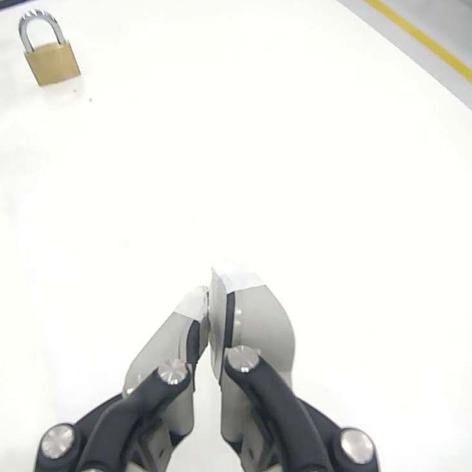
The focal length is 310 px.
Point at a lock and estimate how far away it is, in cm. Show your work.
Location: (49, 56)
Edge pixels: (24, 55), (65, 39)
Size in pixels = √((65 - 24)² + (55 - 39)²) = 44 px
Physical size ≈ 4.3 cm
Distance = focal length · physical size / size in pixels = 310 · 4.3 / 44 = 30.3 cm
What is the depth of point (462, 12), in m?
1.745
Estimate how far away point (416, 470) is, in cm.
17.6
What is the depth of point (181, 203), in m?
0.247
